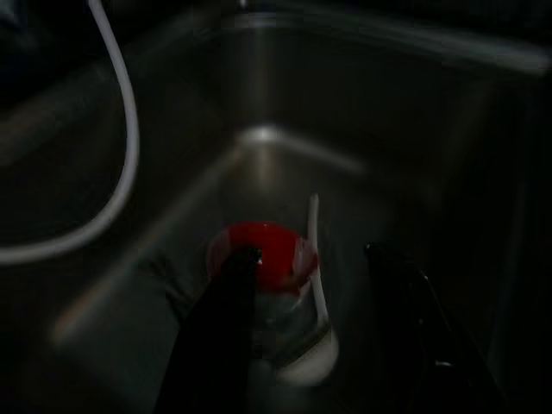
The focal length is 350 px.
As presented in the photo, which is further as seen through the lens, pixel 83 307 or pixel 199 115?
pixel 199 115

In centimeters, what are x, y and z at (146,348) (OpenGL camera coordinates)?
(-13.6, -14.5, -35.4)

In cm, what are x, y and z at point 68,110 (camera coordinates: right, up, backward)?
(-18.0, 8.2, -29.6)

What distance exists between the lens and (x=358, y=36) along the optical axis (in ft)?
1.319

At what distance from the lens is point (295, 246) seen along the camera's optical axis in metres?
0.406

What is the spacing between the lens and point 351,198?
480 mm

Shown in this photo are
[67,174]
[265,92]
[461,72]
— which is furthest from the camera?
[265,92]

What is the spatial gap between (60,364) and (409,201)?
1.432 feet

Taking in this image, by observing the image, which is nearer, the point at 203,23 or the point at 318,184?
the point at 203,23

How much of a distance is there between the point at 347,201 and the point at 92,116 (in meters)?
0.318

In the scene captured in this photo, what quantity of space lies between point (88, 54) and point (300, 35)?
240 mm

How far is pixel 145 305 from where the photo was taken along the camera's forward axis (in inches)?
14.87

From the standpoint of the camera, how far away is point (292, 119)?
50.4 cm

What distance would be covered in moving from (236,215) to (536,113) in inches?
13.41

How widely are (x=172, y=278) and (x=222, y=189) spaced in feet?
0.454

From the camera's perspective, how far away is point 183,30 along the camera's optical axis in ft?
1.251

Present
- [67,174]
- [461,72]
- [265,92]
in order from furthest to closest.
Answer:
[265,92] > [461,72] > [67,174]

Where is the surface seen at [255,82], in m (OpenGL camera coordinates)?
(-0.031, 0.167, -0.469)

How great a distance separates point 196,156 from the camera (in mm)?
456

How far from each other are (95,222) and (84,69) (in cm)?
13.7

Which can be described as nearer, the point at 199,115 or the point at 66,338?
the point at 66,338

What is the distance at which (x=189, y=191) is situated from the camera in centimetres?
45.2

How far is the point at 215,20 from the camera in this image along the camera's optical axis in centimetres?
40.8
